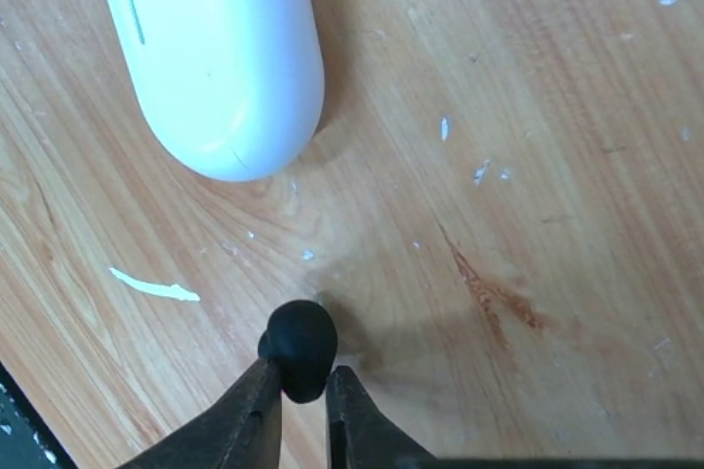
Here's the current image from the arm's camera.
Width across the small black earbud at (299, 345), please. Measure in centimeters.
2
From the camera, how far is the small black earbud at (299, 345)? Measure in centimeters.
14
